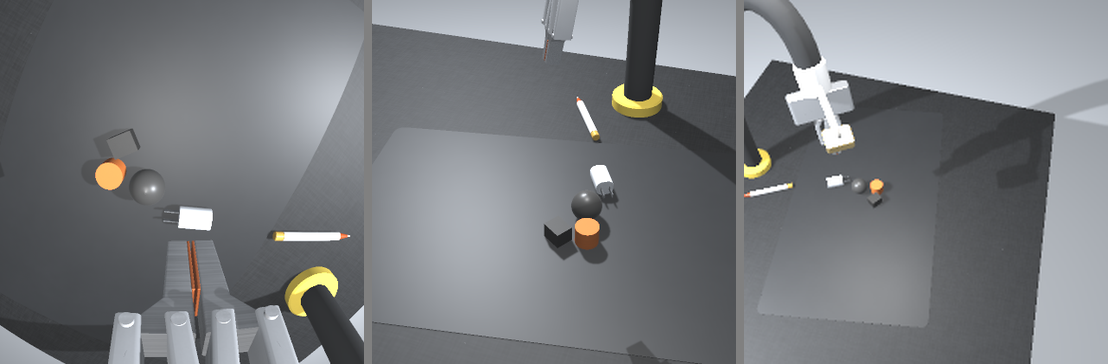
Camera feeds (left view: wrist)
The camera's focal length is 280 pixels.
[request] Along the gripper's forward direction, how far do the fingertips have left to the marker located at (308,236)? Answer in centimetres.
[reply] 18.4
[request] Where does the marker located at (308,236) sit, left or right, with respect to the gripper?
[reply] right
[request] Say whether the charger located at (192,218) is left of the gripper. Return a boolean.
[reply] false
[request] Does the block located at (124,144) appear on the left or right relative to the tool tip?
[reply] left
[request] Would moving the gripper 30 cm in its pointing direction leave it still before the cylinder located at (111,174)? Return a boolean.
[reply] false
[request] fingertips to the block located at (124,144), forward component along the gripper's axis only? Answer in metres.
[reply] 0.205
